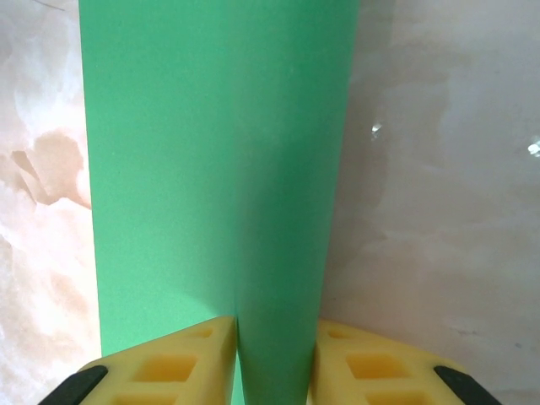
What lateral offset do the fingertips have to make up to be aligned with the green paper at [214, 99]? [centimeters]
1.4 centimeters left or so.
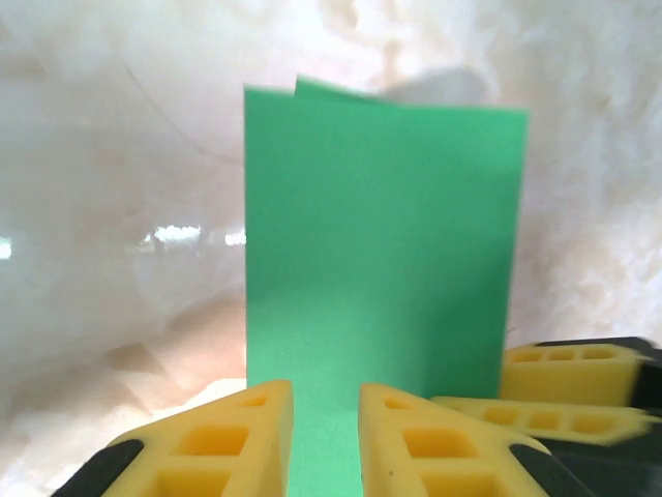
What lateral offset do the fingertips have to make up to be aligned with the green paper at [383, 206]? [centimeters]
1.6 centimeters right or so.
